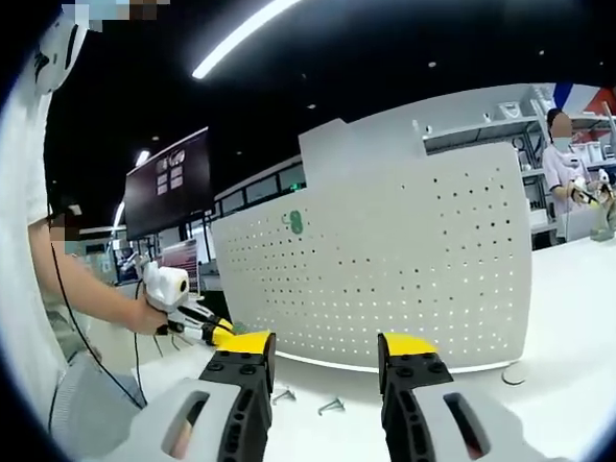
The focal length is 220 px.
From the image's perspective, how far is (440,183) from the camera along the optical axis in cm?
27.6

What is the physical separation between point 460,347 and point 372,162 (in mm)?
2814

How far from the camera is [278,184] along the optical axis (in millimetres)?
4322

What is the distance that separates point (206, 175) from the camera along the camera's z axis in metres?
0.73

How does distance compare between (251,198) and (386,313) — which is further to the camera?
(251,198)

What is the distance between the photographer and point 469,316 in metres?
0.26

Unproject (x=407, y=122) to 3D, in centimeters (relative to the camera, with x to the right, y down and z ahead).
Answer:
(129.4, -144.3, 245.5)

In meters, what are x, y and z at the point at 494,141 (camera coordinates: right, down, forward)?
(2.226, -1.101, 1.794)

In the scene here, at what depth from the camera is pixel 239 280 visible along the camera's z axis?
55.1 cm

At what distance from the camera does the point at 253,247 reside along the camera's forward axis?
1.655 ft

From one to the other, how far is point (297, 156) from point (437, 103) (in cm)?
260.4

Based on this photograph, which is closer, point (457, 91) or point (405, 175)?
point (405, 175)

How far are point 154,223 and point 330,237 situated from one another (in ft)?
2.69

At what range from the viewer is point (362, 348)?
0.37 metres

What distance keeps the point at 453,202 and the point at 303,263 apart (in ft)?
0.95

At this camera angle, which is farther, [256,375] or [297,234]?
[297,234]

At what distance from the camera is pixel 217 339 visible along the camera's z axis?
315mm
